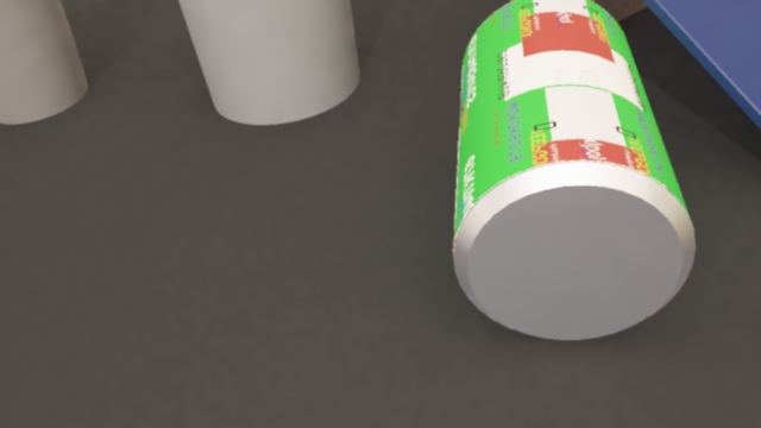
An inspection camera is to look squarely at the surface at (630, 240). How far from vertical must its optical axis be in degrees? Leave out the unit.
90
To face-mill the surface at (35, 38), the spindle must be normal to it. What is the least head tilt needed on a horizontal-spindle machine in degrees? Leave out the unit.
3
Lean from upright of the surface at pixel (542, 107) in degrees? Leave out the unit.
79
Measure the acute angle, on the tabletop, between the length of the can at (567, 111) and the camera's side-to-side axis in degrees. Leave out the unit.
84
